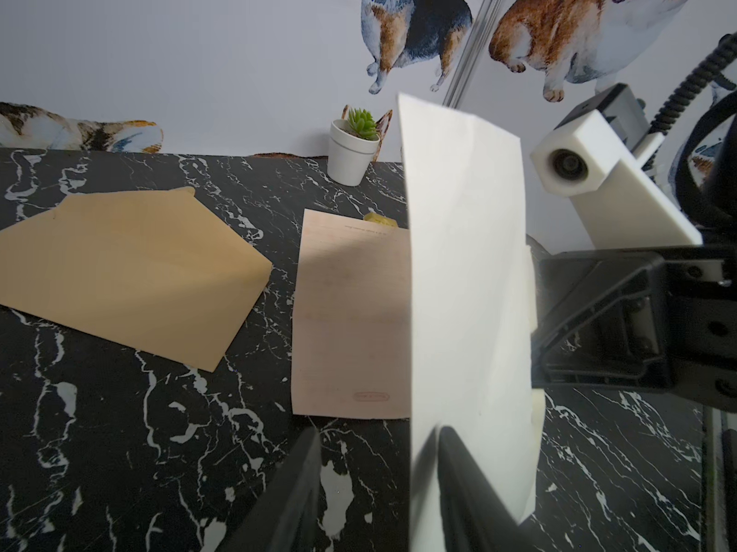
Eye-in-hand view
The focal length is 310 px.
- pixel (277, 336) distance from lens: 290 millimeters
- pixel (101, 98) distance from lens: 402 millimeters
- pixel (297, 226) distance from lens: 426 millimeters
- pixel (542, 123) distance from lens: 645 millimeters
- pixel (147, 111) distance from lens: 436 millimeters
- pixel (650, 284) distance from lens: 134 millimeters
